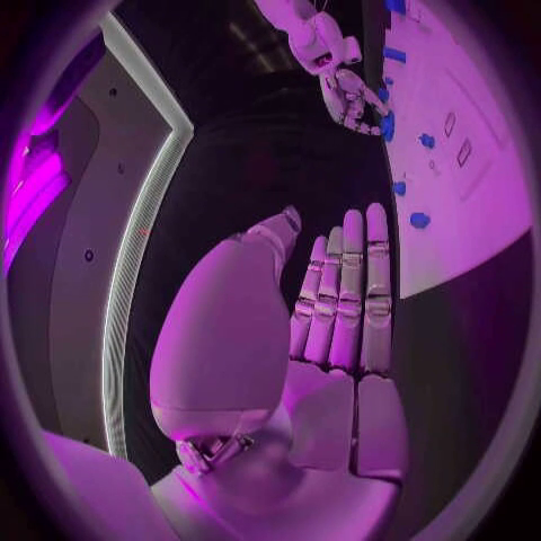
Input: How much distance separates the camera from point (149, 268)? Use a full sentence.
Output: Point (149, 268) sits 84.0 centimeters from the camera.
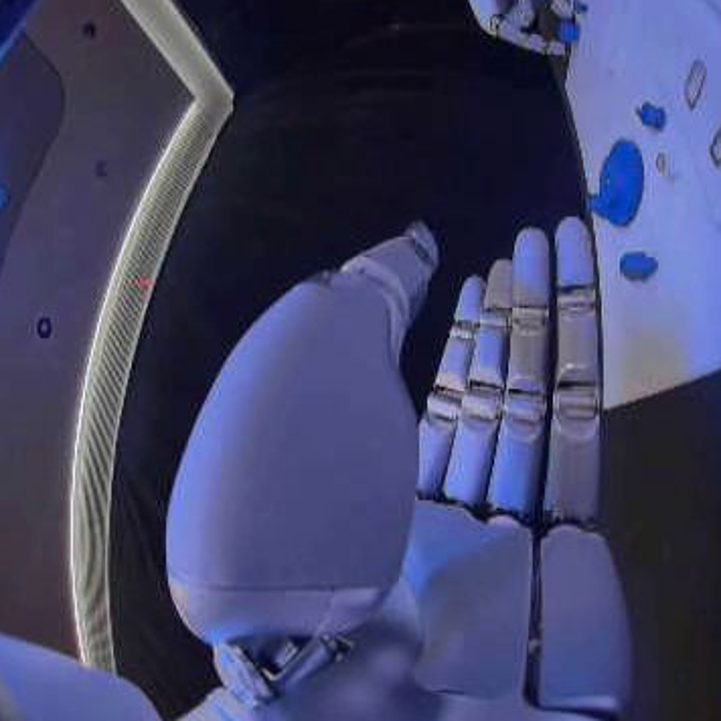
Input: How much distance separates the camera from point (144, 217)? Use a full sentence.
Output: Point (144, 217) sits 93.8 centimeters from the camera.
